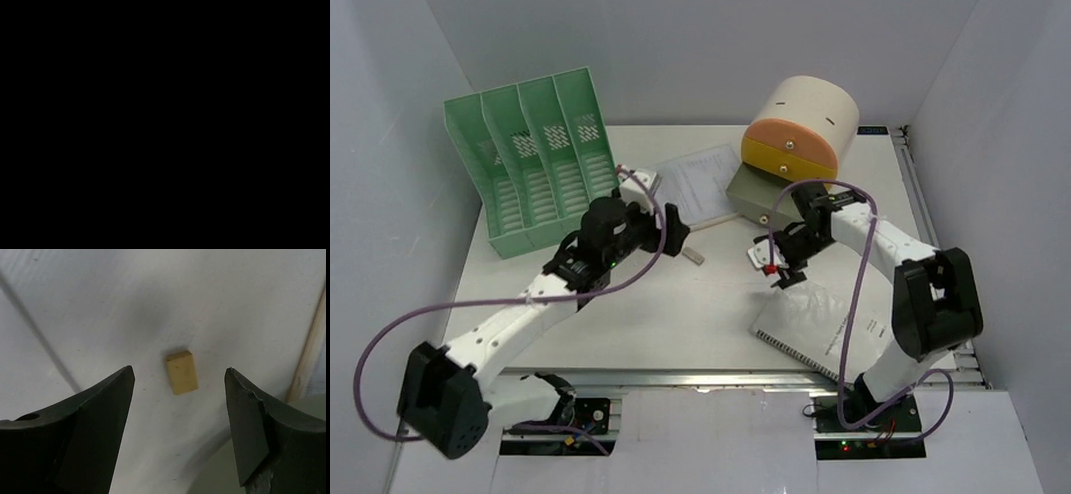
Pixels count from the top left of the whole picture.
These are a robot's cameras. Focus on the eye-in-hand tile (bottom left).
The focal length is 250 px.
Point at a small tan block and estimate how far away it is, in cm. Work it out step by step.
Location: (181, 372)
Endpoints: (175, 349), (187, 392)
Span in pixels = √((187 - 175)² + (392 - 349)²) = 45 px
Real span ≈ 3.8 cm
Depth = focal length · real span / span in pixels = 250 · 3.8 / 45 = 21.1 cm
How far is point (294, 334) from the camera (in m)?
0.24
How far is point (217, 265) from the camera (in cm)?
19.8
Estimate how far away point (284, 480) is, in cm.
6.5
